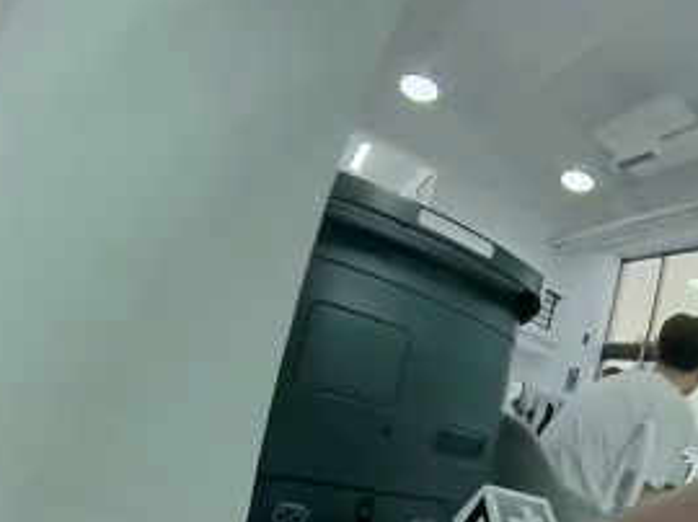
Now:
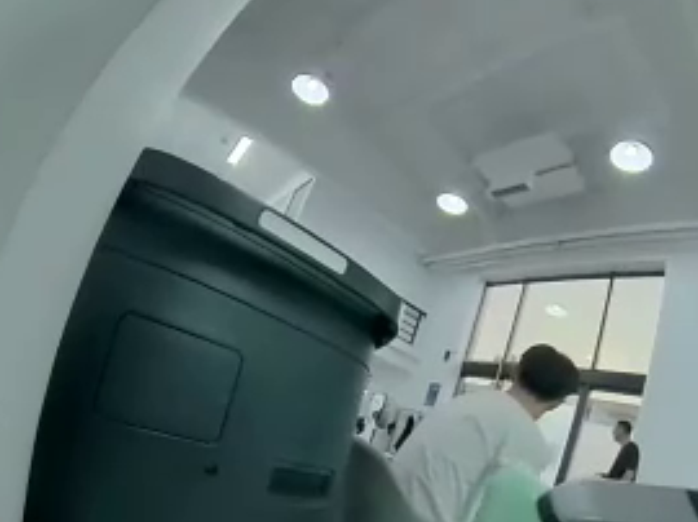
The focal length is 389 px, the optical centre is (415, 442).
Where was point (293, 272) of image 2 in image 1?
[445, 260]
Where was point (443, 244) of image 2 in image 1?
[573, 223]
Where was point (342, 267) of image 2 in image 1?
[489, 252]
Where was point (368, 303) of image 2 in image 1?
[514, 282]
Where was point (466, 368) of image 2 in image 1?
[607, 350]
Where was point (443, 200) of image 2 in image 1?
[568, 178]
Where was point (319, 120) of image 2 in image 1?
[432, 115]
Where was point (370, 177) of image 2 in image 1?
[491, 165]
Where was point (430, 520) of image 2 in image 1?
[577, 489]
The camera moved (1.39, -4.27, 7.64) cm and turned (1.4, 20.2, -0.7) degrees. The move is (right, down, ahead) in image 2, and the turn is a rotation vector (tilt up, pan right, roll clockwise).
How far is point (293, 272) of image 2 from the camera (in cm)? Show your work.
Same point in image 1: (445, 260)
Lens distortion: too large to triangulate
Estimated depth ≈ 46.9 cm
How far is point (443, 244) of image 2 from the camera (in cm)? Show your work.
Same point in image 1: (573, 223)
Lens distortion: too large to triangulate
Estimated depth ≈ 703.6 cm
